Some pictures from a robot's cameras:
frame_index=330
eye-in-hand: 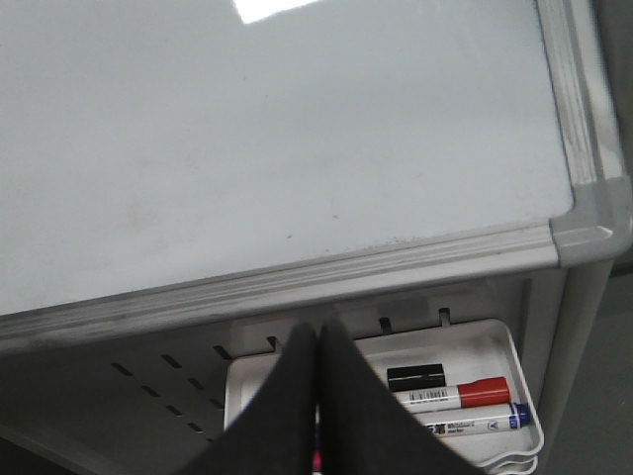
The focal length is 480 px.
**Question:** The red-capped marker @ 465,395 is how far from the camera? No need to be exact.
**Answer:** 32 centimeters.

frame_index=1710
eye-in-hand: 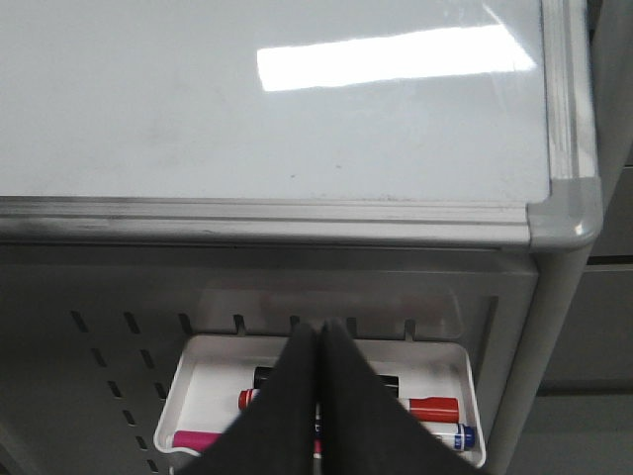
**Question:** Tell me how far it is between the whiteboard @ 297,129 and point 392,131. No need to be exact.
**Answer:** 5 centimeters.

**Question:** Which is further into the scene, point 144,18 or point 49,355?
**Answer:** Point 49,355.

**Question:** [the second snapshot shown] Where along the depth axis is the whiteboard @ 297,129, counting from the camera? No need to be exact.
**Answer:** 24 centimeters.

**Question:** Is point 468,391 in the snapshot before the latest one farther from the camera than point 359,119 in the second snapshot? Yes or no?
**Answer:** Yes.

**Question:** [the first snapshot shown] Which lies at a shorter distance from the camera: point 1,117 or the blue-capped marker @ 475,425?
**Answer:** Point 1,117.

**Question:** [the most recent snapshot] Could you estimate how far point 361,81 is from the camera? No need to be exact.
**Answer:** 24 centimeters.

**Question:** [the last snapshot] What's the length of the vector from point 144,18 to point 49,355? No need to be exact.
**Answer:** 28 centimeters.

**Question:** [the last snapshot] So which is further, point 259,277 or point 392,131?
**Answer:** Point 259,277.

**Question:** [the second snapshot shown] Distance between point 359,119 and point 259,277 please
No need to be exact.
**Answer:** 12 centimeters.

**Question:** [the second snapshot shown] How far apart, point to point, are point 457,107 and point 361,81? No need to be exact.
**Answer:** 5 centimeters.

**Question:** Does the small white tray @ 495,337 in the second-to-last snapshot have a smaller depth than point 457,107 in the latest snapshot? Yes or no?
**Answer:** No.

